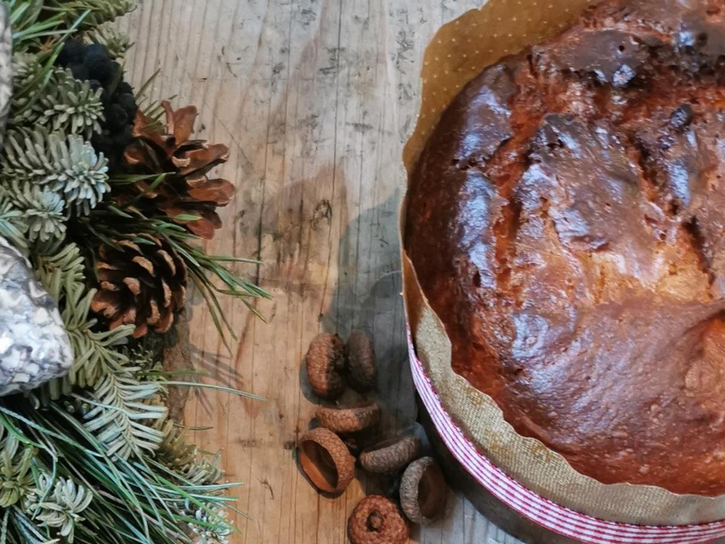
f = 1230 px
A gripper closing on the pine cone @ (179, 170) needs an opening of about 0.042 m.
